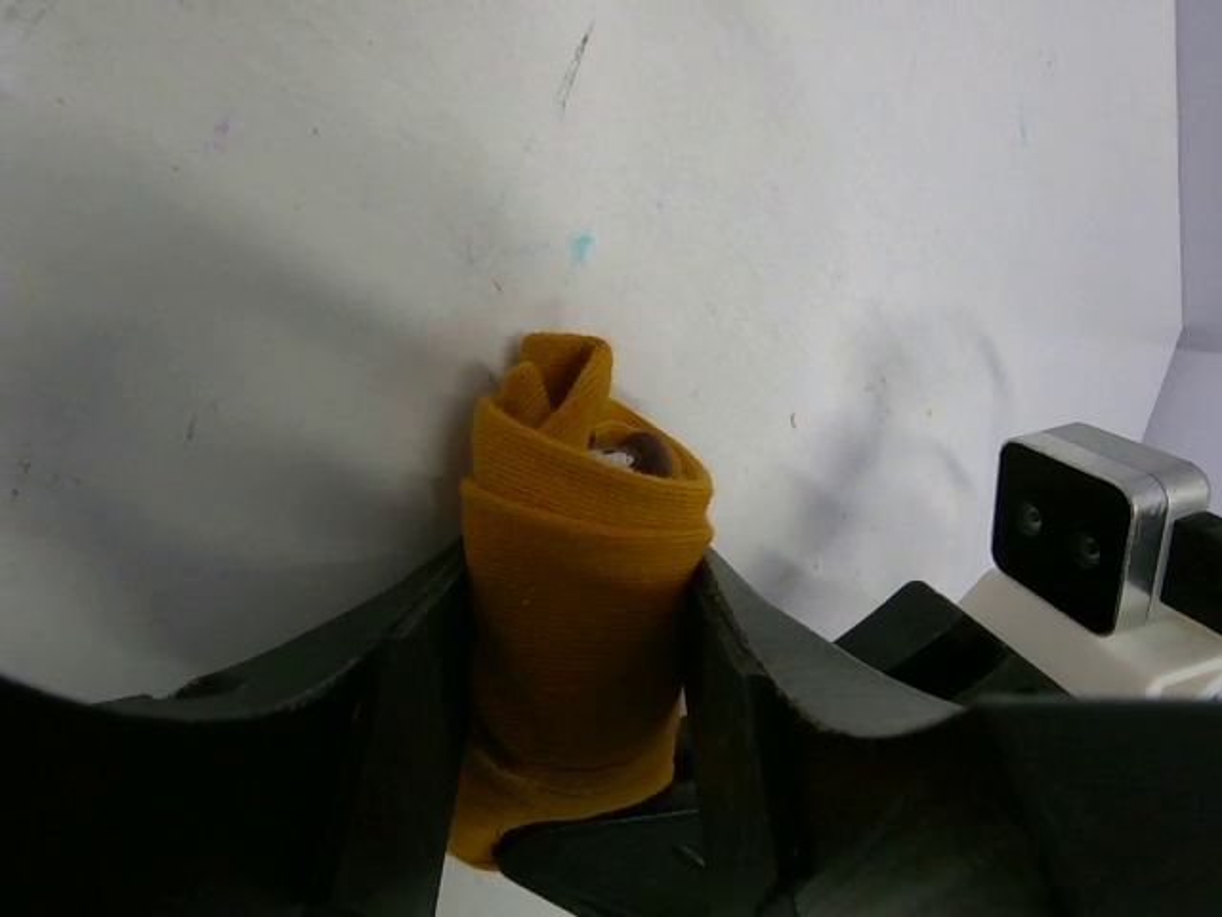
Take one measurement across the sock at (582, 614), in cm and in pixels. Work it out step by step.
Physical size ≈ 9.1 cm
Edges: (575, 817), (593, 338)
Apparent size = √((593 - 575)² + (817 - 338)²) = 479 px
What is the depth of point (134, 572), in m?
0.11
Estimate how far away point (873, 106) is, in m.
0.21
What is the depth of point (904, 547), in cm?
32.3
